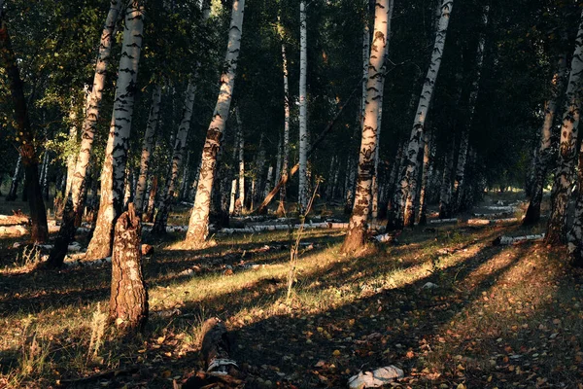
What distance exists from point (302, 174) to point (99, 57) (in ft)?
41.9

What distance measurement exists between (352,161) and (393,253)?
76.5 feet

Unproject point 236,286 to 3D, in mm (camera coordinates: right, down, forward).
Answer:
(-1054, 1763, 8680)

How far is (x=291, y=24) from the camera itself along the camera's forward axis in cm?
2306

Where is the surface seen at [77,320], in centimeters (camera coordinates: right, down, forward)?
(-290, 170, 611)

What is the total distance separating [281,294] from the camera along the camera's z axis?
8109mm

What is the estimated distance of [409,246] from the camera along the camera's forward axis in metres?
13.7

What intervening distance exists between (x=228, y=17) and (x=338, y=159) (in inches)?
1148

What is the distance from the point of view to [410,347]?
6.02 meters

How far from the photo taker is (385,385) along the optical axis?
484 cm

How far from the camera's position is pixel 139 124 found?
24672mm

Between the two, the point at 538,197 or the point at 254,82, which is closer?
the point at 538,197

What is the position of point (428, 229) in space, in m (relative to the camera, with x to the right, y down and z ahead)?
(5.46, 1.37, 17.95)

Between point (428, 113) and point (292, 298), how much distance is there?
1546 centimetres

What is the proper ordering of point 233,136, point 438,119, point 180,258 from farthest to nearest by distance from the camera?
point 233,136, point 438,119, point 180,258

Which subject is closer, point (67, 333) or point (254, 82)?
point (67, 333)

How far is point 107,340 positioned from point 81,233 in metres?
11.9

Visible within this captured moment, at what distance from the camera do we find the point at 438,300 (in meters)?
8.21

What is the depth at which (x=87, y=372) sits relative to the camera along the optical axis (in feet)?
14.6

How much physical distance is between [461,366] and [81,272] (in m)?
7.70

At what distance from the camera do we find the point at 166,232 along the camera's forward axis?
1634 cm

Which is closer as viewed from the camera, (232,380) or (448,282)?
(232,380)

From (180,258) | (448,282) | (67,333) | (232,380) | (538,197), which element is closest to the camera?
(232,380)
